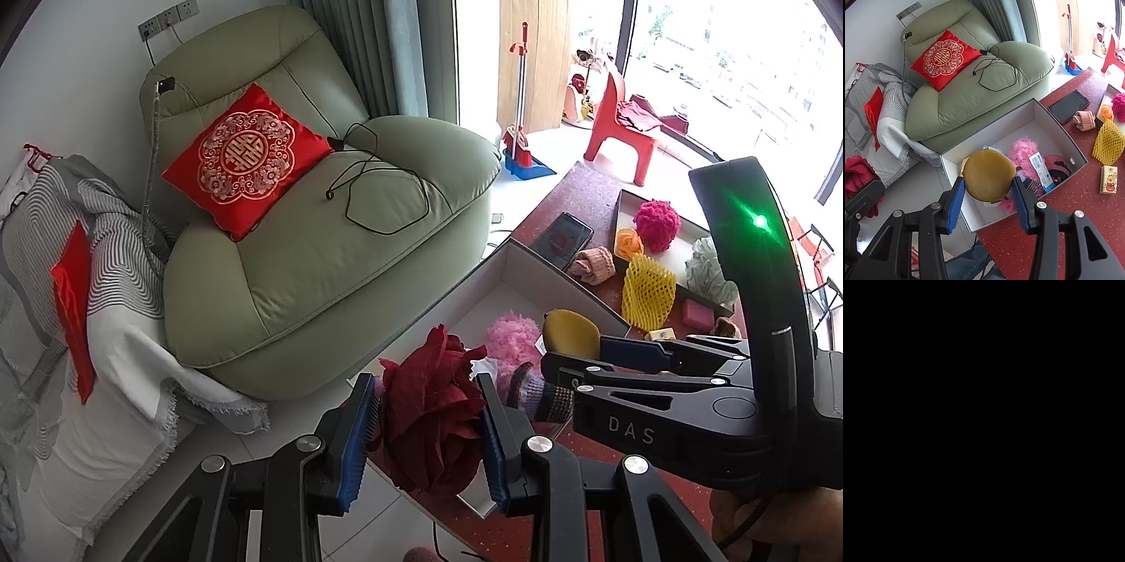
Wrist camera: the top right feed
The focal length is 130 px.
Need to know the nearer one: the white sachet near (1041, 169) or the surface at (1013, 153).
the white sachet near (1041, 169)
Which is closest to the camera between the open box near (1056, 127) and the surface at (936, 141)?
the open box near (1056, 127)
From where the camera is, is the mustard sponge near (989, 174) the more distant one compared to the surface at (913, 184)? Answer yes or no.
no
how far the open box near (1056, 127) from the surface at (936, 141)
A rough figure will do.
26 in
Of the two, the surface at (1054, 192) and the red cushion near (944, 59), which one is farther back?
the red cushion near (944, 59)
